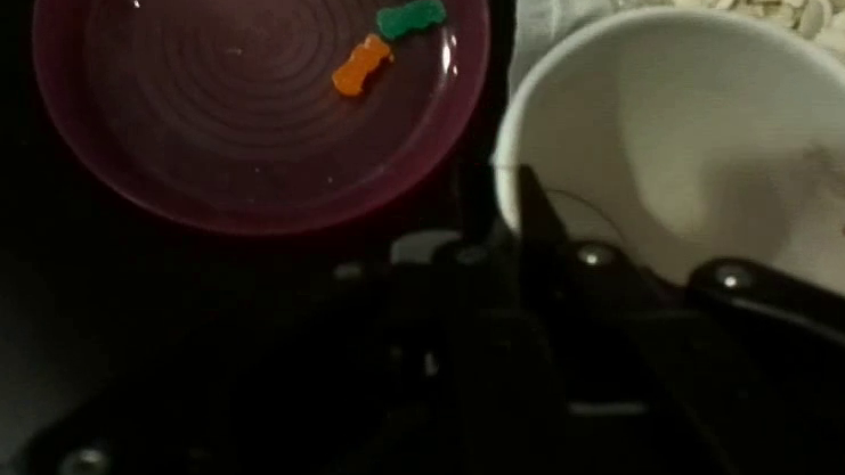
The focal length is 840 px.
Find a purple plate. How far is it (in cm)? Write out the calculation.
Position in the image: (198, 31)
Edge pixels: (33, 33), (488, 33)
Span in the image = 488 - 33 = 455 px
Physical span ~ 18.5 cm
Distance = focal length * physical span / span in the image = 840 * 18.5 / 455 = 34.2 cm
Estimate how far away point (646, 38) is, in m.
0.173
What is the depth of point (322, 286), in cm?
11.9
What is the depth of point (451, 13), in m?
0.363
